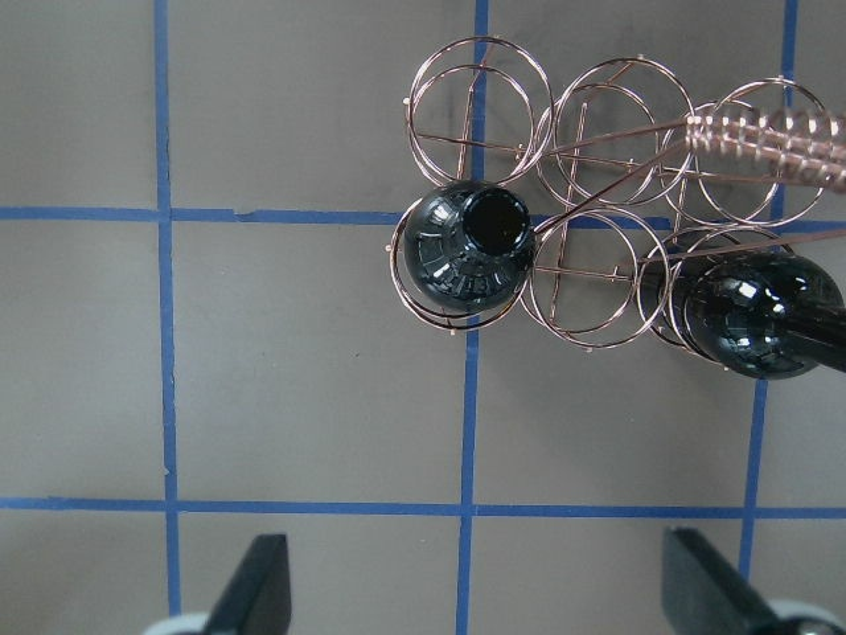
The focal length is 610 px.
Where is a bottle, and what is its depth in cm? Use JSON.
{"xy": [468, 241], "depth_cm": 23.0}
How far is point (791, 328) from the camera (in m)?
0.300
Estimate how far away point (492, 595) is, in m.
0.520
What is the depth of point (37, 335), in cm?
48.7
